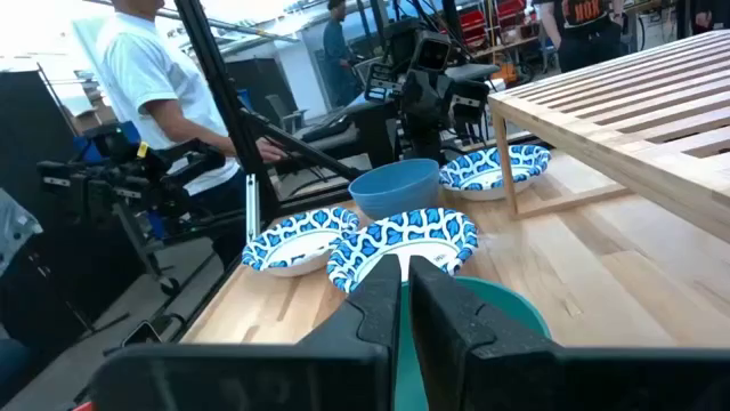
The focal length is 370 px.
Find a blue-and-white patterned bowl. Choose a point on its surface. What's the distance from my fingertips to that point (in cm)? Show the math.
Where the fingertips would meet: pixel (407, 271), depth ≈ 10.9 cm
Blue-and-white patterned bowl: pixel (431, 233), depth ≈ 50.7 cm
Forward = object depth − fingertip depth = 50.7 − 10.9 = 39.8 cm
Right of the fingertips ≈ 7.1 cm
Down from the fingertips ≈ 1.5 cm
Straight-line distance = √(forward² + right² + down²) = √(39.8² + 7.1² + 1.5²) = 40.5 cm
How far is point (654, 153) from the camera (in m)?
0.174
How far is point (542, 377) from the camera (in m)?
0.037
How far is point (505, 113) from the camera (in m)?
0.393
